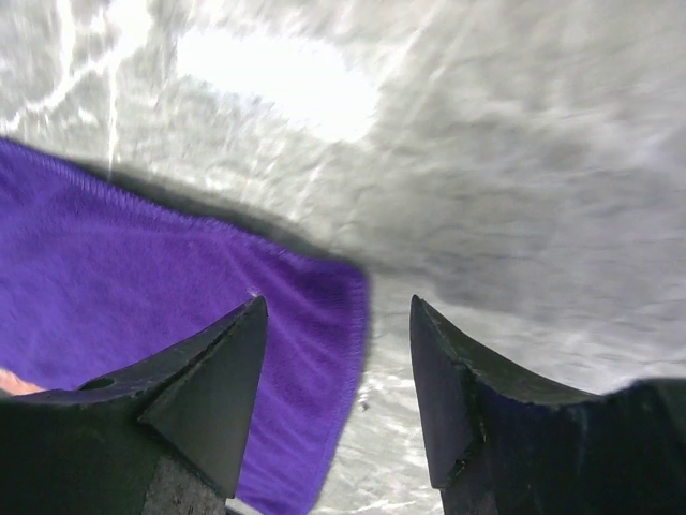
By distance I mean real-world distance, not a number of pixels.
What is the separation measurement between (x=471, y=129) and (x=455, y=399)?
0.072 meters

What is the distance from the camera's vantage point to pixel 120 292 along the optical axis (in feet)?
0.778

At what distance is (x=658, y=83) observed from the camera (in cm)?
9.5

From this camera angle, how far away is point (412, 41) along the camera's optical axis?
4.27 inches

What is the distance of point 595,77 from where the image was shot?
9.9 cm

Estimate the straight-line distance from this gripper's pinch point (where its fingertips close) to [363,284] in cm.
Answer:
2.1

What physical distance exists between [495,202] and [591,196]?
0.083ft

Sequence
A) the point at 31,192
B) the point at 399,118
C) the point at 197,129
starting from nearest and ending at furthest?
the point at 399,118 → the point at 197,129 → the point at 31,192

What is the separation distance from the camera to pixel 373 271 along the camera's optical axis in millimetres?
160

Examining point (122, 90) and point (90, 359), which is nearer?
point (122, 90)

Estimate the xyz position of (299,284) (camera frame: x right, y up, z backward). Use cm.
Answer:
(-2.2, -1.2, -17.8)

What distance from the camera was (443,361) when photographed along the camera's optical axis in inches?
3.68

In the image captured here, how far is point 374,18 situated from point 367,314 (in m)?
0.109

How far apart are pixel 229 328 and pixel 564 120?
0.102 metres

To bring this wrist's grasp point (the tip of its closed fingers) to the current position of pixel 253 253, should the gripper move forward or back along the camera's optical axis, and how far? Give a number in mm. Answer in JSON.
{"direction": "forward", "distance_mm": 26}

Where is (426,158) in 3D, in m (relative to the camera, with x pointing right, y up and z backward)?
(0.022, 0.029, -0.126)

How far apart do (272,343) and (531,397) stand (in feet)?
0.535

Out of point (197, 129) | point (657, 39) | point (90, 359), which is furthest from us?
point (90, 359)

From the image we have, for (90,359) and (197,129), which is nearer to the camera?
(197,129)

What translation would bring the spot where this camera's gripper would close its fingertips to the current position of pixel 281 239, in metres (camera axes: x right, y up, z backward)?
(-0.023, 0.025, -0.019)

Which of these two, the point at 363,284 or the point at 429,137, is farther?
the point at 363,284

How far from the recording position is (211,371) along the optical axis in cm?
9.3

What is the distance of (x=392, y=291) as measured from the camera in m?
0.163

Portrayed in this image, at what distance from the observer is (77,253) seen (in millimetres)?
229

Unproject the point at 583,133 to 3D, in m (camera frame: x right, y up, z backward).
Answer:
(0.059, 0.031, -0.107)

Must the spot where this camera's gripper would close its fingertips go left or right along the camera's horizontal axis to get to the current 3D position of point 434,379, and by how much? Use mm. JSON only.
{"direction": "right", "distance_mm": 26}

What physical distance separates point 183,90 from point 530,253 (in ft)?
0.415
